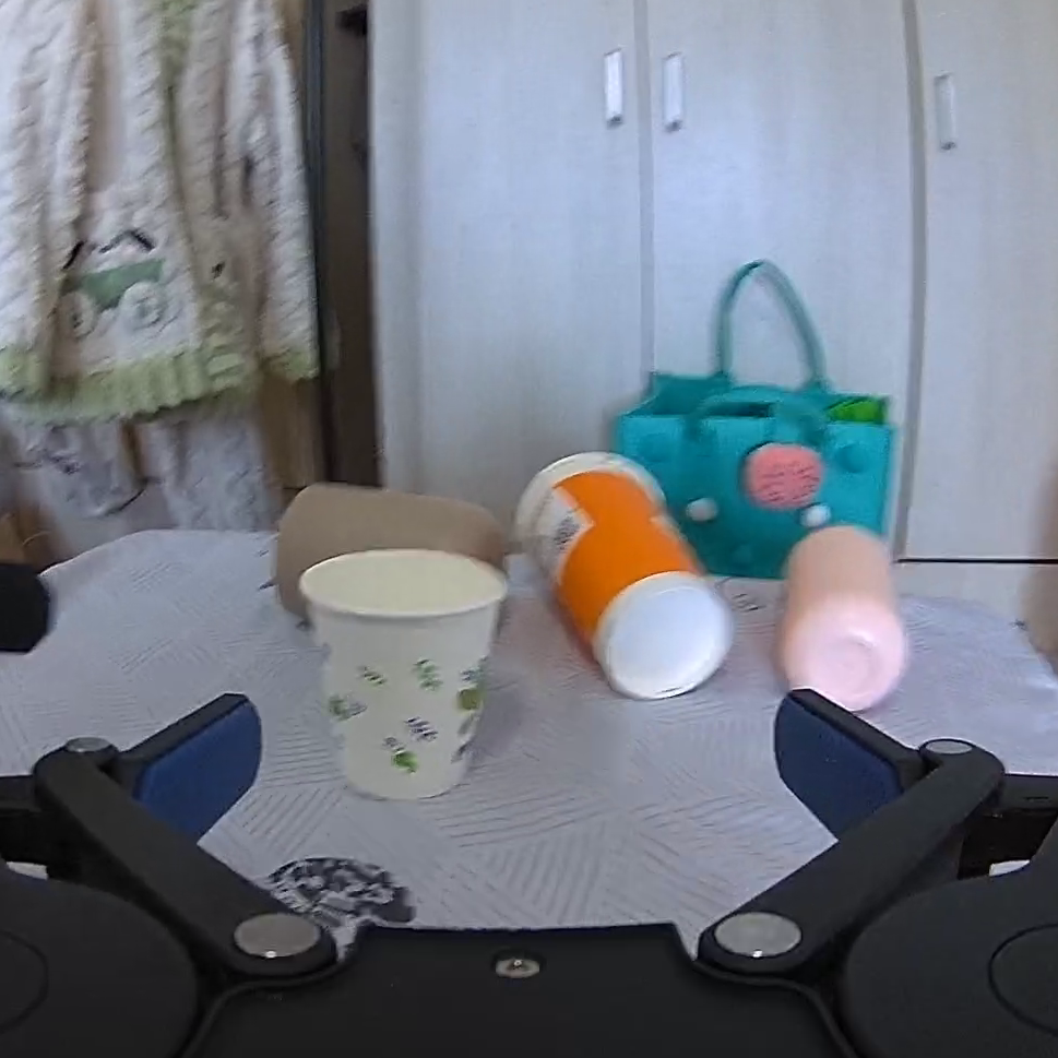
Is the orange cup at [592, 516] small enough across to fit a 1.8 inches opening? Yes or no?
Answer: no
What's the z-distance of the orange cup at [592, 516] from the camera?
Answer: 15.9 inches
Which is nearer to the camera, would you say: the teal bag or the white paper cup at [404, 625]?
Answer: the white paper cup
